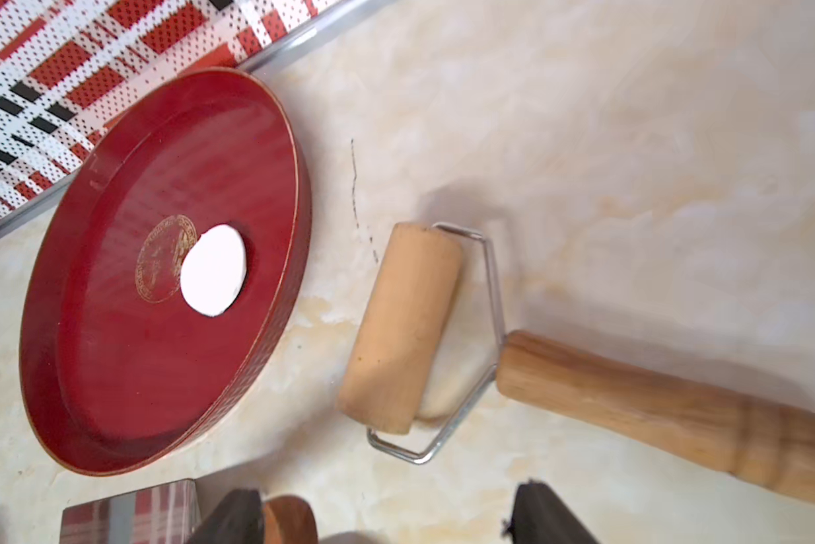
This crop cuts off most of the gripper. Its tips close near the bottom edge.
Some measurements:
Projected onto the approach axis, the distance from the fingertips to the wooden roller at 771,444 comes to 4.6 cm.
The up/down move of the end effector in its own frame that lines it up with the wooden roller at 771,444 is 2.7 cm down.
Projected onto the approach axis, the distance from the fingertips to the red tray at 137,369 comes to 20.8 cm.
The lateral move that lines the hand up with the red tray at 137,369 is 19.0 cm left.
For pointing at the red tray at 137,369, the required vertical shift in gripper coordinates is down.
